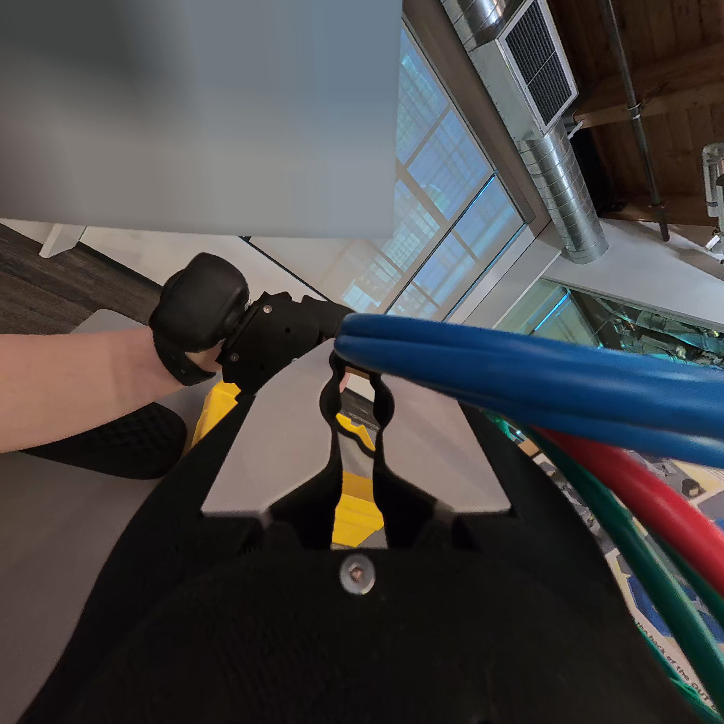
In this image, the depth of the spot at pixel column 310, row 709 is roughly 4 cm.
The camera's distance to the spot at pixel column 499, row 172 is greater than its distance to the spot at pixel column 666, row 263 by 48 cm.
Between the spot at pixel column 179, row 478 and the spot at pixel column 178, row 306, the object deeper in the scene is the spot at pixel column 178, row 306.
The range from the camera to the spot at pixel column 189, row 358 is 27 cm.
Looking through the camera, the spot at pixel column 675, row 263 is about 250 cm away.
